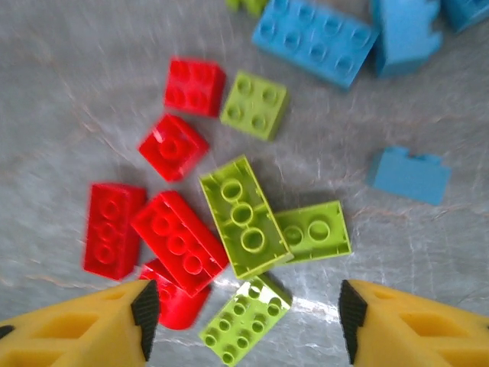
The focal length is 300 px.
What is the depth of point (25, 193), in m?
0.249
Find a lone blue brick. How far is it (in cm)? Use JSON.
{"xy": [408, 175], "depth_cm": 14.6}
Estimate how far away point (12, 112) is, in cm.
24.7
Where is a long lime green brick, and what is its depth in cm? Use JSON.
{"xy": [243, 216], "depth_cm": 17.5}
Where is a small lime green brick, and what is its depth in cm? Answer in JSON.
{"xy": [244, 310], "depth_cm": 19.3}
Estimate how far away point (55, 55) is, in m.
0.232
